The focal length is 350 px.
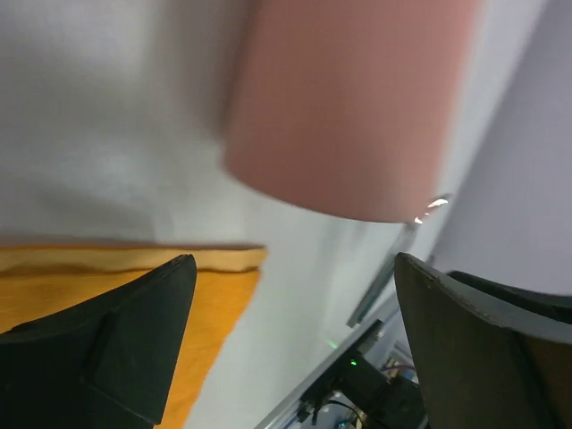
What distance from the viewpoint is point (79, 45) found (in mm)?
96

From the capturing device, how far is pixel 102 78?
0.344 feet

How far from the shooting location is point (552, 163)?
0.520m

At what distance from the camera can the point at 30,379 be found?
0.191 ft

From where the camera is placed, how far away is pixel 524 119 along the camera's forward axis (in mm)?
522

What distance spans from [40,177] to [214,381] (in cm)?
20.5

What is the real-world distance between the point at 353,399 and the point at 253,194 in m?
0.437

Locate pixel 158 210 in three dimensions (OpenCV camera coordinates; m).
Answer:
(-0.054, -0.002, 0.144)

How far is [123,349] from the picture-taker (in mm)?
88

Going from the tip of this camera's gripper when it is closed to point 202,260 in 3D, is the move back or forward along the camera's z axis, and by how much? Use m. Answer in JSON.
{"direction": "forward", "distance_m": 0.029}

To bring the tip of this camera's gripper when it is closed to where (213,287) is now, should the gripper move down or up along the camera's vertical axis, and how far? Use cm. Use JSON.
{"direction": "down", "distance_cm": 2.1}

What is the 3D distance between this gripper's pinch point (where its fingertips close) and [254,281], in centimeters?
8.2

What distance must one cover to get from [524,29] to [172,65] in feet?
1.618

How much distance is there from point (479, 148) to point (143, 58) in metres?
0.588

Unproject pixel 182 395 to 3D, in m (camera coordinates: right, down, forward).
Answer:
(-0.071, 0.118, 0.226)

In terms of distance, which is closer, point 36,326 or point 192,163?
point 36,326

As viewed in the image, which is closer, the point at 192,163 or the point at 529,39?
the point at 192,163

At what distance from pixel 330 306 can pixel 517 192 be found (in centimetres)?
40.4

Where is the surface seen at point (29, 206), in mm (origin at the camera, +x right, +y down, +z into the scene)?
(-80, -3, 106)

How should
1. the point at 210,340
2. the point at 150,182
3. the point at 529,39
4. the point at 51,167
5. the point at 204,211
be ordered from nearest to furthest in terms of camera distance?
the point at 51,167 → the point at 150,182 → the point at 204,211 → the point at 210,340 → the point at 529,39

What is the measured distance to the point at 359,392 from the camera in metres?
0.496

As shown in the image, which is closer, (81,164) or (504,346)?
(504,346)

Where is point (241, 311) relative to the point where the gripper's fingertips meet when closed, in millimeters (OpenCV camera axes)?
(-33, 45, 83)

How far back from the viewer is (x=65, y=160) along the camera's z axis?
4.25 inches

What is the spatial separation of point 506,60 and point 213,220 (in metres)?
0.454

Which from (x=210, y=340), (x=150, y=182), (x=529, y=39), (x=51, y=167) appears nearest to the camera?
(x=51, y=167)

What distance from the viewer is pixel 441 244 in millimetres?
696
